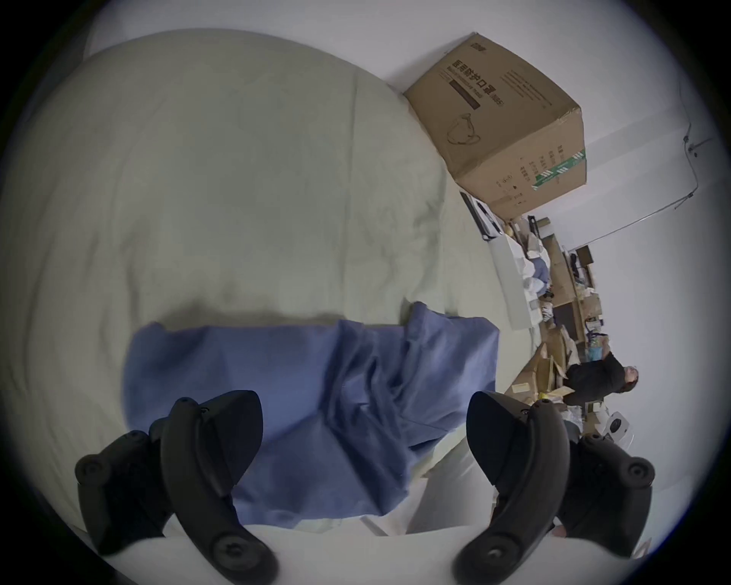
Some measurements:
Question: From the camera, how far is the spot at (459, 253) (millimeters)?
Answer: ~417 millimeters

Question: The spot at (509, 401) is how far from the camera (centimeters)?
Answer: ~6.9 centimeters

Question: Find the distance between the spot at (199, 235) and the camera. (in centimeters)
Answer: ~14.8 centimeters

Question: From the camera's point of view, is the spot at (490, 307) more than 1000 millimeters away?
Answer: No

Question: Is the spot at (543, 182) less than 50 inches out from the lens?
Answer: Yes

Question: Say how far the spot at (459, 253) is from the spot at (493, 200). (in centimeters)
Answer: ~49.6 centimeters

